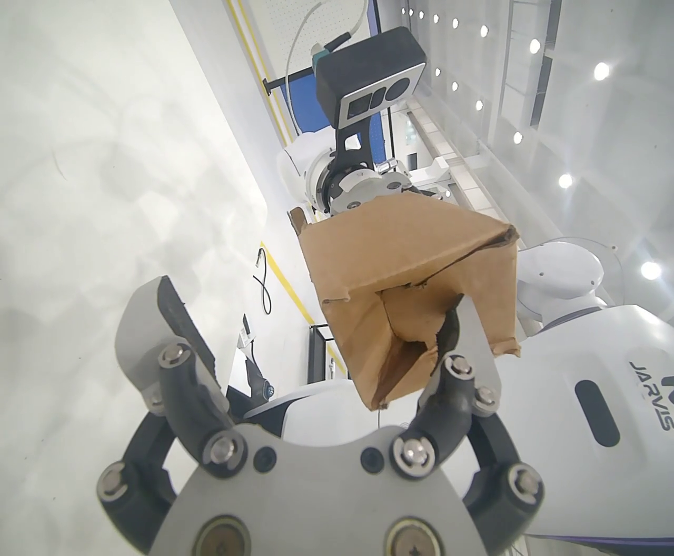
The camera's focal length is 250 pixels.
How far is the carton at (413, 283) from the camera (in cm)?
9.8
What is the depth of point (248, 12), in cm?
199.1
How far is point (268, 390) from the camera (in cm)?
90.8
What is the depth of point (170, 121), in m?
0.32
